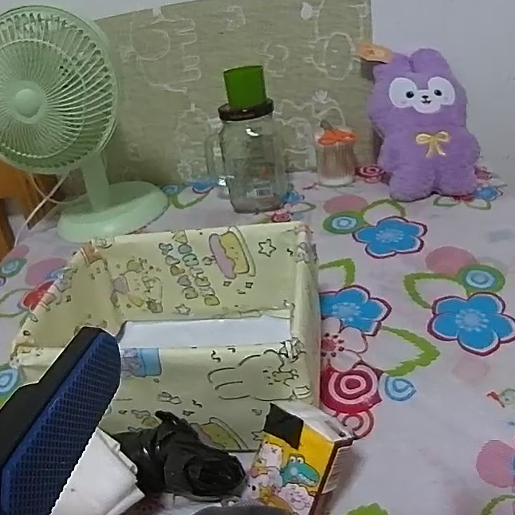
Query: Were the photo reflected across its horizontal midline, where would the green desk fan near [48, 105] end up, right or left?
Result: left
Query: When adding a border on one side to centre the purple plush rabbit near [426, 125], which side is left without a border, left or right?
Result: left
Query: If the arm must approach the yellow printed pack near [299, 465] from the side without crossing over the purple plush rabbit near [426, 125] in the image, should it come from the right or left?
Result: left
Query: Turning the photo upside down by flipping it top to bottom, on which side would the folded white cloth near [88, 501] appear, left or right?
Result: left
Query: In a horizontally mirrored copy of this shot, the yellow printed pack near [299, 465] sits on which side of the green desk fan near [48, 105], left or right?
Result: left
